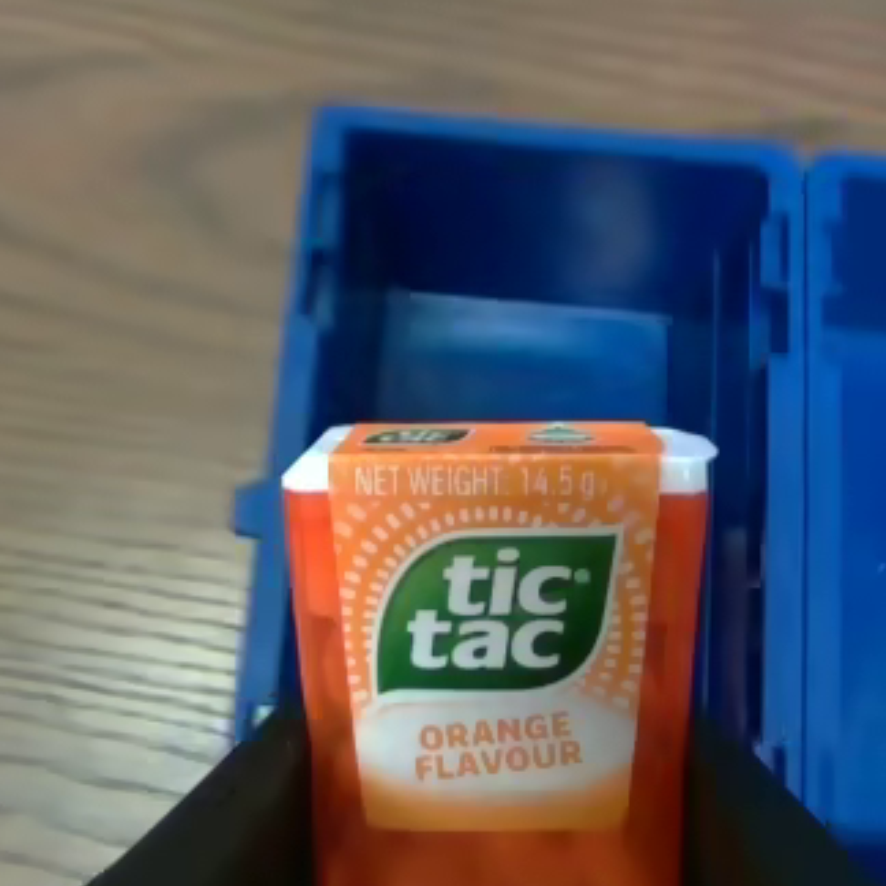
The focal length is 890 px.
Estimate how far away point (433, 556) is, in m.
0.076
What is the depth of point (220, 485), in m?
0.239
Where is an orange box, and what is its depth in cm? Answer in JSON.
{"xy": [493, 542], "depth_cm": 7.6}
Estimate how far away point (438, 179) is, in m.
0.198
